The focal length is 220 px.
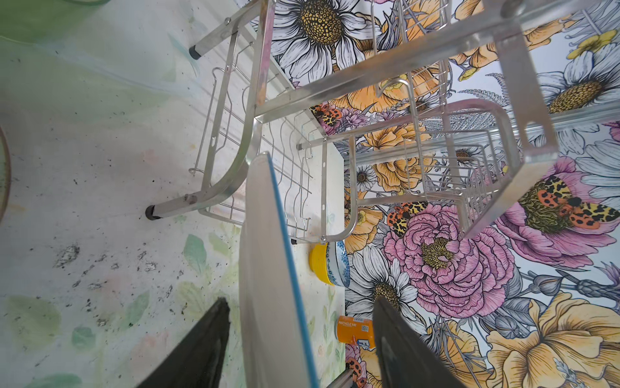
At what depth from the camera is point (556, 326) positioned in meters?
0.558

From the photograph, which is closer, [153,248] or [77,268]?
[77,268]

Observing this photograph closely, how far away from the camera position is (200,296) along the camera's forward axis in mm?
290

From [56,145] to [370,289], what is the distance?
2.790ft

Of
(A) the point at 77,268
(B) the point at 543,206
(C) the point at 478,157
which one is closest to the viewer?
(A) the point at 77,268

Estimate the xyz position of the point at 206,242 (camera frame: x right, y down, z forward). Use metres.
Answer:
(-0.135, 0.073, 0.307)

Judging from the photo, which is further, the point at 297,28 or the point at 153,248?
the point at 297,28

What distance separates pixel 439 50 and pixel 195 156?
296 millimetres

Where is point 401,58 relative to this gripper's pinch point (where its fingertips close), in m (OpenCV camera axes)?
(0.062, -0.126, 0.041)

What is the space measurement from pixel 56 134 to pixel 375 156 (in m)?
0.904

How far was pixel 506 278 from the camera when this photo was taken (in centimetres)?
62.9

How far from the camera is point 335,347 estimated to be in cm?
63.5

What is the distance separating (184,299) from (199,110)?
0.243 metres

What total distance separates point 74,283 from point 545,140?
337mm

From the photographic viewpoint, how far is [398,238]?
0.800 m

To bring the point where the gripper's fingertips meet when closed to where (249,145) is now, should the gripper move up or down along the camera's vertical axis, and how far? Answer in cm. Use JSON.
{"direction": "up", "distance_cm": 8.4}

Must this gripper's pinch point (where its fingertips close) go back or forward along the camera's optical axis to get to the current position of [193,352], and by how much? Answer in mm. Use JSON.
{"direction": "back", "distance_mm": 30}

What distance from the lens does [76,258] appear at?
0.630 ft

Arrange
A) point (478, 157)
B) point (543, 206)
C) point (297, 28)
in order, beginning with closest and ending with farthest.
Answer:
point (297, 28), point (543, 206), point (478, 157)

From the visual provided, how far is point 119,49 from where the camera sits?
241mm

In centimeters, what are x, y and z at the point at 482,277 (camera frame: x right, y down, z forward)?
(54.3, 25.7, 65.5)

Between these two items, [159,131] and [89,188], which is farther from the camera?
[159,131]

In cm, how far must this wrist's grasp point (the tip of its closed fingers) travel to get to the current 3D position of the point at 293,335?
1.8

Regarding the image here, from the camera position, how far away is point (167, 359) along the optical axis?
6.3 cm

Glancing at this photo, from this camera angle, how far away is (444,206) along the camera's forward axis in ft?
2.503

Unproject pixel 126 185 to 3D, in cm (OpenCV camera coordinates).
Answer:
(-18.7, -0.1, 23.1)

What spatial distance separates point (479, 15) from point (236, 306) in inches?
15.49
